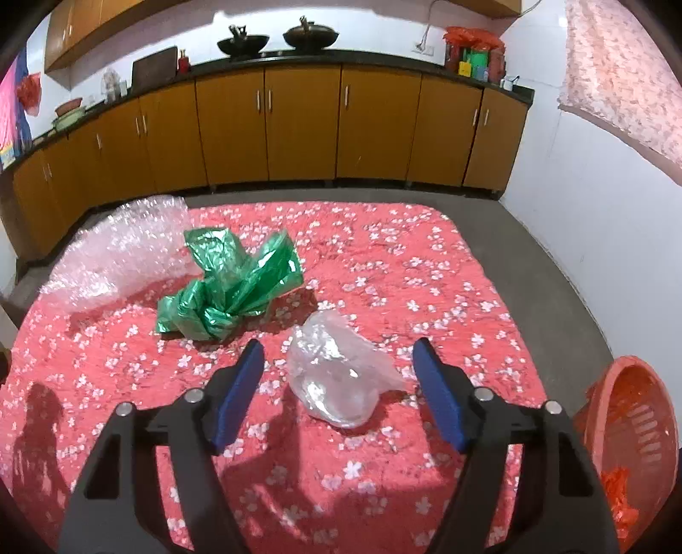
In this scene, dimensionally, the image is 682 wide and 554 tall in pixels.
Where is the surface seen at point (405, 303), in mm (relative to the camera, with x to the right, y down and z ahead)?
(49, 19, 193)

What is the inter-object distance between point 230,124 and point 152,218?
1292 mm

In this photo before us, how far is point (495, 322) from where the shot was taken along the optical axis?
180 millimetres

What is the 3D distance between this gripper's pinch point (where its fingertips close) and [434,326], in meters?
0.082

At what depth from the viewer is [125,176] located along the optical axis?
1156 mm

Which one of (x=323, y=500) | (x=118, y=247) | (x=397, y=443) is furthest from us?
(x=118, y=247)

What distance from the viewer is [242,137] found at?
1.173 meters

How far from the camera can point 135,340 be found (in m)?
0.150

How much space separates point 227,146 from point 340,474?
4.888ft

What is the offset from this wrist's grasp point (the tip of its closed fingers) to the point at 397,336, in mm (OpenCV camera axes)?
(37, 3, 42)

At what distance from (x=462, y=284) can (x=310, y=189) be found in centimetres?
133.9

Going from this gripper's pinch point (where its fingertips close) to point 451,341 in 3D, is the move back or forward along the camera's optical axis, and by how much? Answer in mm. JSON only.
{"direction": "forward", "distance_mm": 39}

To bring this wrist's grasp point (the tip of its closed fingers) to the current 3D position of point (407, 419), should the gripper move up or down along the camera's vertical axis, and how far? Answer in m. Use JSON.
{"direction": "down", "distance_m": 0.044}

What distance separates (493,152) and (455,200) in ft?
1.375

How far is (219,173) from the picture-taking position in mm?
1304

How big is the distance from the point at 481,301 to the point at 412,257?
7.4 cm

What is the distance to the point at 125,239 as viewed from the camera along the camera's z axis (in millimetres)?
143

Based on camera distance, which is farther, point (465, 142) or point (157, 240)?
point (465, 142)

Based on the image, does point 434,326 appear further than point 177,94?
No

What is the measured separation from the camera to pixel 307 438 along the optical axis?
0.394 ft

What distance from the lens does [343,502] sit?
9.4cm

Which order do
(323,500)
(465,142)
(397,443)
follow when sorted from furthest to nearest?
1. (465,142)
2. (397,443)
3. (323,500)

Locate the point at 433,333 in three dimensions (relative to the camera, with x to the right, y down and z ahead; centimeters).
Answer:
(6.5, 3.9, 17.3)

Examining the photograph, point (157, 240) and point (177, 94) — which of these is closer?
point (157, 240)

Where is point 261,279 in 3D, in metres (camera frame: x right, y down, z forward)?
(-0.050, 0.001, 0.161)

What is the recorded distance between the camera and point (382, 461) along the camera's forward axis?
11.1cm

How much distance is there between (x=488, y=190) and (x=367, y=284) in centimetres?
179.8
